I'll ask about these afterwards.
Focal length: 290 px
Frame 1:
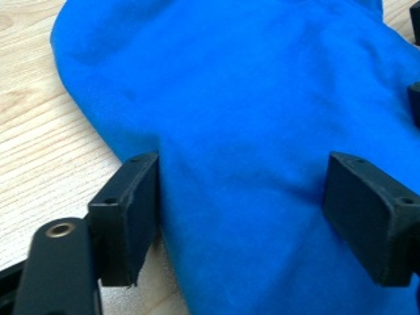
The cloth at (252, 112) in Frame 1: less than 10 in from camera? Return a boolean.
True
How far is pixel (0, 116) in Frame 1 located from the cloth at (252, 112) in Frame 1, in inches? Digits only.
4.3
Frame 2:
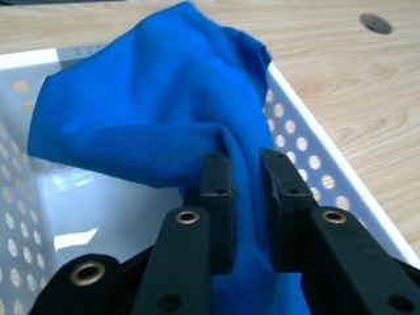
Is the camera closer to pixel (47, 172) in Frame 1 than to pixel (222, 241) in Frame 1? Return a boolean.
False
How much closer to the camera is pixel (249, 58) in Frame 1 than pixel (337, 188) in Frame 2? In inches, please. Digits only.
1.3
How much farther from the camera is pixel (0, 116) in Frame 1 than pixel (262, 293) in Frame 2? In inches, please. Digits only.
1.9
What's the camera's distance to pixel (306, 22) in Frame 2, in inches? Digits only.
14.5
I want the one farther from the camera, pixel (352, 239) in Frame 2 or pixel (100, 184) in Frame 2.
pixel (100, 184) in Frame 2
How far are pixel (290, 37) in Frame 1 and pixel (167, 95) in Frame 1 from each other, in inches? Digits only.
2.6
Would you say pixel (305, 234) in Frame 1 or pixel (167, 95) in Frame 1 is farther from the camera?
pixel (167, 95) in Frame 1
